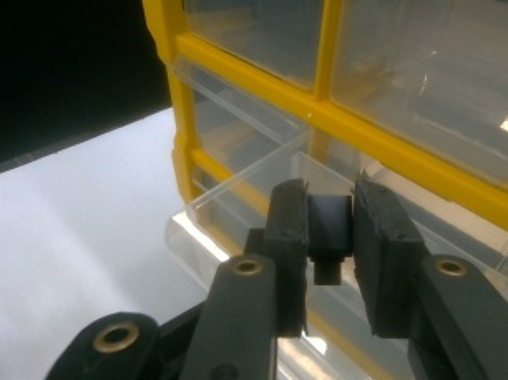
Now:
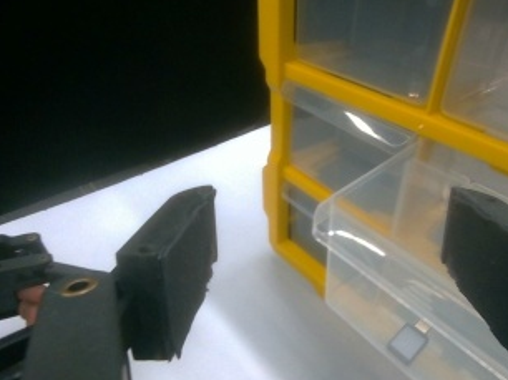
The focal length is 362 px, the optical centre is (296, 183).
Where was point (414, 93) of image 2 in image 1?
[307, 75]
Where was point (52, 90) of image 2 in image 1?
out of view
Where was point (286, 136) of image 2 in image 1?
[190, 117]
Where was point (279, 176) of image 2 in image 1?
[188, 161]
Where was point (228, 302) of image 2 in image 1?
[143, 293]
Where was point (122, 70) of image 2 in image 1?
[15, 35]
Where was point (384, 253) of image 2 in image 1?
hidden
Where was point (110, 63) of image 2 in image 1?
out of view
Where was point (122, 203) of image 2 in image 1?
[31, 186]
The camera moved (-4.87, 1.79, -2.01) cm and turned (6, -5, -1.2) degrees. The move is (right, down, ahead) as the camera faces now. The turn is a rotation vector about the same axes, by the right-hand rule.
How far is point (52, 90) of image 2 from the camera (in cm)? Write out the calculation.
Same point in image 1: out of view, so can't triangulate
Depth by eye ≈ 41.4 cm
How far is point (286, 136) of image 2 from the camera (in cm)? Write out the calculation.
Same point in image 1: (190, 117)
Lens distortion: small
Without the rotation = (190, 117) rotated by (-6, 5, 1.2) degrees = (226, 155)
Shift in x = 226 − 286 = -60 px
Pixels from centre = 226 − 296 = -70 px
Depth = (focal length × move right − pixels from centre × move ahead) ÷ shift = (362 × (-4.87) − (-70) × (-2.01)) ÷ (-60) = (-1762.94 − 140.7) ÷ (-60) = -1903.64 ÷ (-60) = 31.7 cm
